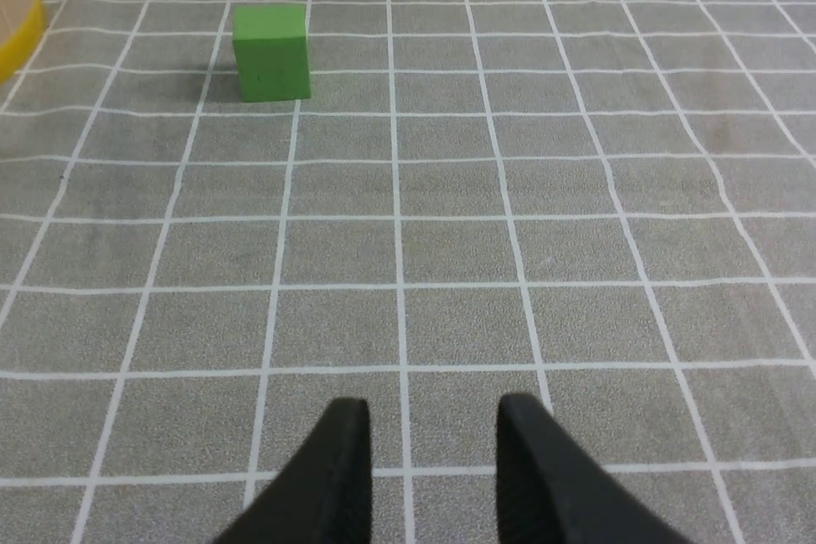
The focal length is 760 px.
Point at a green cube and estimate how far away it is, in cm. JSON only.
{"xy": [271, 52], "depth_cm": 37.3}
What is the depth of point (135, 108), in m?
0.380
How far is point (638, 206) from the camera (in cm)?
33.2
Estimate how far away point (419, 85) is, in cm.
40.6
